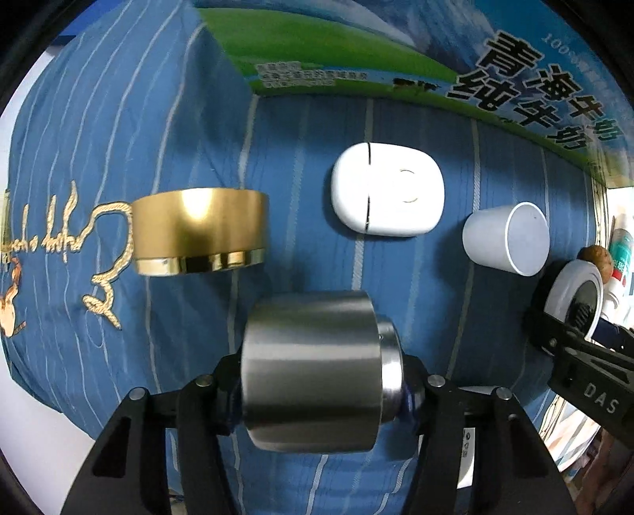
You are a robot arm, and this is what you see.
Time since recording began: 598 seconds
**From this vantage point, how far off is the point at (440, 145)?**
about 13 centimetres

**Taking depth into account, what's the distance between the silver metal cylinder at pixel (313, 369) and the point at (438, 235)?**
about 11 centimetres

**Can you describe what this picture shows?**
A wide-angle view from above a gripper shows black jaws around a silver metal cylinder, with a gold cylinder, a small white case and a white cup nearby on a blue striped cloth.

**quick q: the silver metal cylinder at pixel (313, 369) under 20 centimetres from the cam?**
yes

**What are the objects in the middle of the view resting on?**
A blue striped cloth

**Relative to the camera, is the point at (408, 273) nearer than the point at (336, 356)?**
no

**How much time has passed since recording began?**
598 seconds have passed since recording began.

